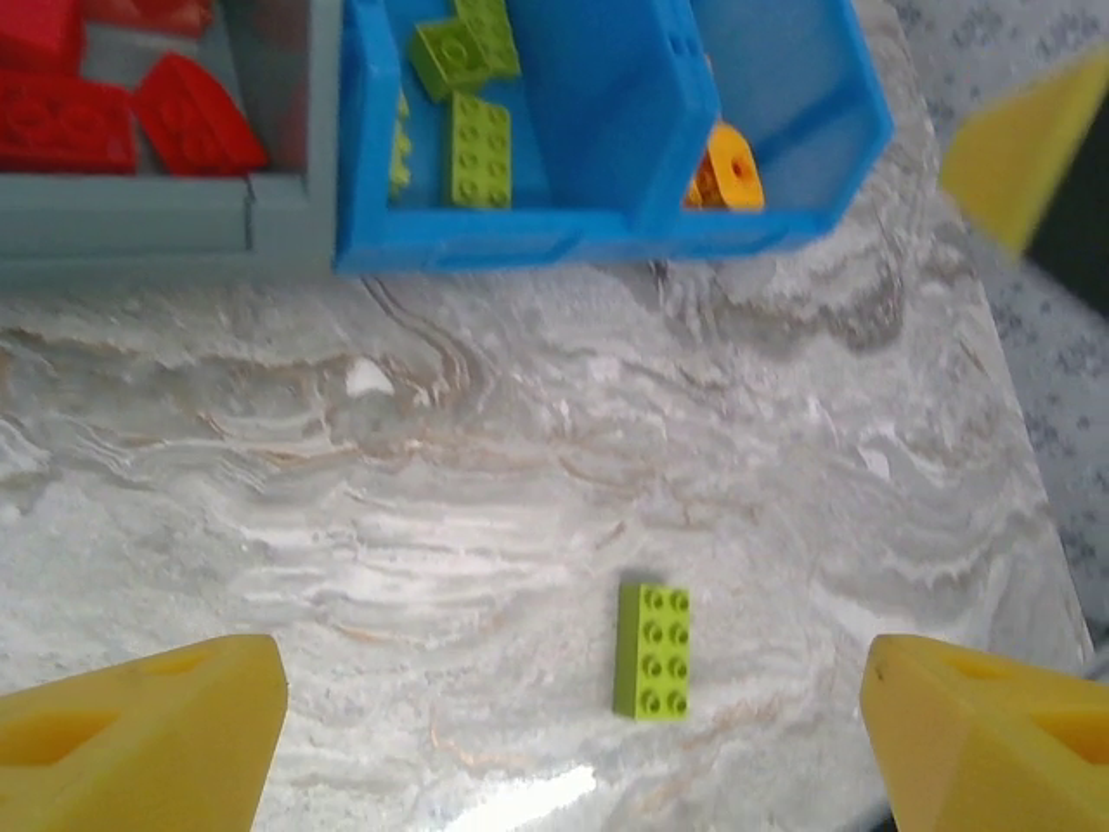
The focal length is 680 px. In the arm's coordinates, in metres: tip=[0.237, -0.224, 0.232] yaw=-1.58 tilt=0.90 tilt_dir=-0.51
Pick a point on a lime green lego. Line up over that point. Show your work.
Lime green lego: at (652, 624)
Where the gripper would land: (295, 646)
Error right in the picture: about 0.162 m
Error up in the picture: about 0.009 m
Picture right, in the arm's axes = (cos(yaw), sin(yaw)) = (cos(-1.58), sin(-1.58)) = (-0.009, -1.000)
Picture up, in the arm's axes = (-sin(yaw), cos(yaw)) = (1.000, -0.009)
Move = error right * picture right + error up * picture up = 0.162 * (-0.009, -1.000) + 0.009 * (1.000, -0.009) = (0.008, -0.162) m
Target = tip + move = (0.237, -0.224) + (0.008, -0.162) = (0.245, -0.386) m
Distance to move = sqrt(0.008^2 + (-0.162)^2) = 0.162 m
Lined up before moving (within 0.02 m)? 0.162 >= 0.02, so no
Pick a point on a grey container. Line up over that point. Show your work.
Grey container: at (156, 226)
Where the gripper would land: (295, 646)
Error right in the picture: about -0.071 m
Error up in the picture: about 0.138 m
Picture right, in the arm's axes = (cos(yaw), sin(yaw)) = (cos(-1.58), sin(-1.58)) = (-0.009, -1.000)
Picture up, in the arm's axes = (-sin(yaw), cos(yaw)) = (1.000, -0.009)
Move = error right * picture right + error up * picture up = -0.071 * (-0.009, -1.000) + 0.138 * (1.000, -0.009) = (0.139, 0.070) m
Target = tip + move = (0.237, -0.224) + (0.139, 0.070) = (0.376, -0.154) m
Distance to move = sqrt(0.139^2 + 0.070^2) = 0.156 m
Lined up before moving (within 0.02 m)? 0.156 >= 0.02, so no
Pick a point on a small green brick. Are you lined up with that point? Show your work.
Small green brick: at (447, 59)
Where the gripper would land: (295, 646)
Error right in the picture: about 0.035 m
Error up in the picture: about 0.286 m
Picture right, in the arm's axes = (cos(yaw), sin(yaw)) = (cos(-1.58), sin(-1.58)) = (-0.009, -1.000)
Picture up, in the arm's axes = (-sin(yaw), cos(yaw)) = (1.000, -0.009)
Move = error right * picture right + error up * picture up = 0.035 * (-0.009, -1.000) + 0.286 * (1.000, -0.009) = (0.286, -0.038) m
Target = tip + move = (0.237, -0.224) + (0.286, -0.038) = (0.523, -0.262) m
Distance to move = sqrt(0.286^2 + (-0.038)^2) = 0.289 m
Lined up (within 0.02 m)? 0.289 >= 0.02, so no
